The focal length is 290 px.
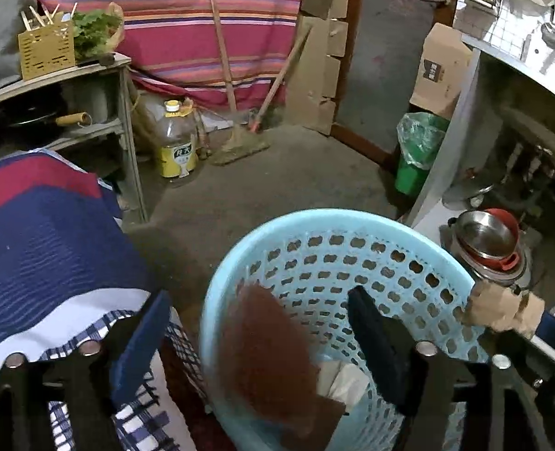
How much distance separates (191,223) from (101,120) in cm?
46.7

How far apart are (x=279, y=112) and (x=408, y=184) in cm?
91.2

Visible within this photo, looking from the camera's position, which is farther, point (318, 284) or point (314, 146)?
point (314, 146)

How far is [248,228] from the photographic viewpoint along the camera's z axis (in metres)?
0.994

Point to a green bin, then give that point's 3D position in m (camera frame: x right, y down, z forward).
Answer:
[419, 151], at (0.486, -0.247, 0.865)

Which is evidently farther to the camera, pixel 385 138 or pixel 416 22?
pixel 385 138

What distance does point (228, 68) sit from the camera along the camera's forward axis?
46.06 inches

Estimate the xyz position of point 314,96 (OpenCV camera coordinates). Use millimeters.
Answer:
(225, -750, 1541)

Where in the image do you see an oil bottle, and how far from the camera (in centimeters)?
[176,146], 98.2 centimeters

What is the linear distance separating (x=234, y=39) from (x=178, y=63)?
0.992 feet

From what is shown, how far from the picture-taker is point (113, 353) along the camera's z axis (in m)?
0.065

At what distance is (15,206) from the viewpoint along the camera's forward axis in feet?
0.671

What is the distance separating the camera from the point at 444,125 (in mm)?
852

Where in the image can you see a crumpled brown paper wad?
(504, 308)

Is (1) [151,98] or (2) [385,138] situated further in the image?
(2) [385,138]

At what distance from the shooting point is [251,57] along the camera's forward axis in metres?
1.238

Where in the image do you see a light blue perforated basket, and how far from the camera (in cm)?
(405, 243), 26.9 cm

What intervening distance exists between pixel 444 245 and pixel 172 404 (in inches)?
36.86

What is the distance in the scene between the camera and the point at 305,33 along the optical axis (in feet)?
4.326

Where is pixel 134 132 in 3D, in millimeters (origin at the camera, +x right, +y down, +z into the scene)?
(-548, -361, 965)

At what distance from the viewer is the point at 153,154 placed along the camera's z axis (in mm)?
1019
